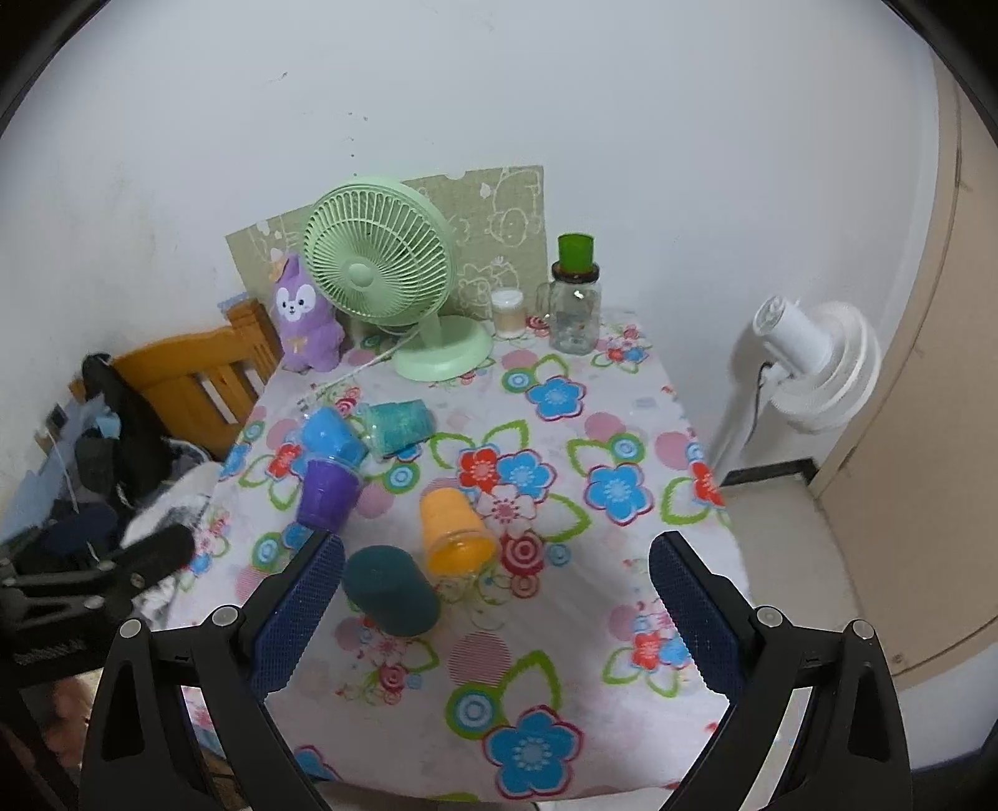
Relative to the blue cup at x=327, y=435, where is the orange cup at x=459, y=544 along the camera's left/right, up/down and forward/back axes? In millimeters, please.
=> 180mm to the right, 103mm down, 104mm back.
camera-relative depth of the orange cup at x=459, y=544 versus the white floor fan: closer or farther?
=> Closer.
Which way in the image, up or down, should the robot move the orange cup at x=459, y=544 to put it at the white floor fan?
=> Up.
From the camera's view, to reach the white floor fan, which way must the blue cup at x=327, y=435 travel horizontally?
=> Right.
